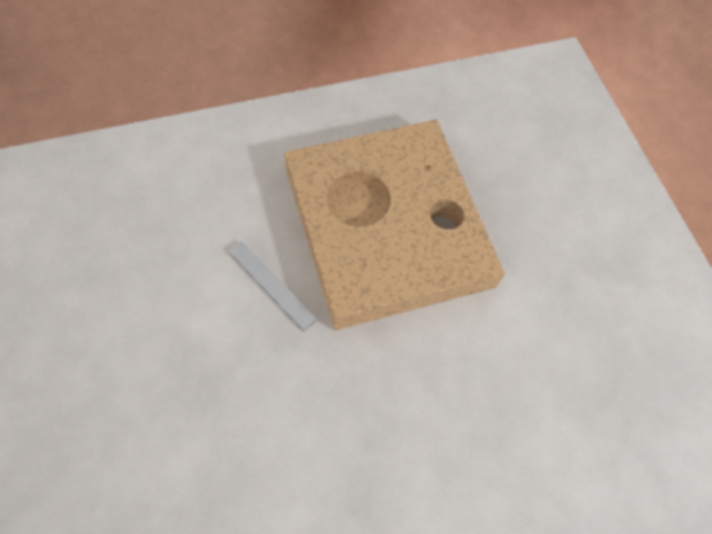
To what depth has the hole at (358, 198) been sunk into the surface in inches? 0.5
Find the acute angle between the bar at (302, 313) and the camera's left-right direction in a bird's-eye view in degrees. 47
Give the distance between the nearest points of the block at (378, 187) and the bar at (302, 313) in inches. 0.4
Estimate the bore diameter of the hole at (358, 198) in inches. 2.1
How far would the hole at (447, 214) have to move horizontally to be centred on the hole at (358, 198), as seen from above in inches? 2.8
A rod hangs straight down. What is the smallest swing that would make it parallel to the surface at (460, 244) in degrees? 90
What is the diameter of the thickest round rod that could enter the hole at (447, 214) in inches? 1.1
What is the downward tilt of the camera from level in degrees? 64
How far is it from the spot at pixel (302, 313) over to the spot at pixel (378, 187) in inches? 5.0
